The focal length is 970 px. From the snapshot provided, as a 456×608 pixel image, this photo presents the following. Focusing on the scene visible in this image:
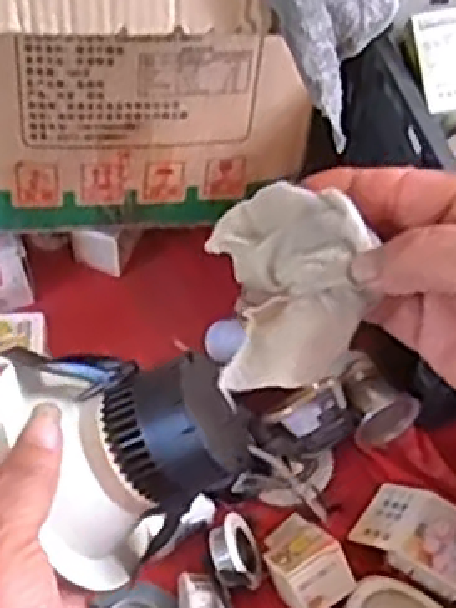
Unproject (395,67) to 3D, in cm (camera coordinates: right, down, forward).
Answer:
(13.1, -18.3, 79.2)

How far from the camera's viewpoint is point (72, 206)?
0.84 m

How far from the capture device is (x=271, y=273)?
0.37 m

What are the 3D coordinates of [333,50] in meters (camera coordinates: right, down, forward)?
(0.071, -0.169, 0.681)

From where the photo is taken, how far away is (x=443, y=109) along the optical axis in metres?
0.77

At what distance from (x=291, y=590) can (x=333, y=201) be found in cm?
49.9

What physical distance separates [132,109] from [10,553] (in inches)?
20.98

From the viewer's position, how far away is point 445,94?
768 millimetres

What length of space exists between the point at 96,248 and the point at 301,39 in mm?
382

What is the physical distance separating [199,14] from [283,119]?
18.0 centimetres

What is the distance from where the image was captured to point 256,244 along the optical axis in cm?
37.5

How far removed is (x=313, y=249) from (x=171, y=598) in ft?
1.73

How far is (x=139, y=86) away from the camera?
2.534ft

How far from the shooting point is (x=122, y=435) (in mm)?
364

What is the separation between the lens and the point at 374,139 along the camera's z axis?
0.89 metres

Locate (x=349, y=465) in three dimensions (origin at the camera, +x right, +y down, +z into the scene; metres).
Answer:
(0.113, 0.150, 0.892)

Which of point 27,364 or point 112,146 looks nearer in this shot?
point 27,364

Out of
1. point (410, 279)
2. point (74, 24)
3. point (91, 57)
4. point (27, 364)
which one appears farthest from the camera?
point (91, 57)

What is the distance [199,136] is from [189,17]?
0.16 m

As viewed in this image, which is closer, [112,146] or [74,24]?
[74,24]

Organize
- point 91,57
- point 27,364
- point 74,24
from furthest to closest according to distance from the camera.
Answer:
1. point 91,57
2. point 74,24
3. point 27,364

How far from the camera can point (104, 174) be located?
823 mm
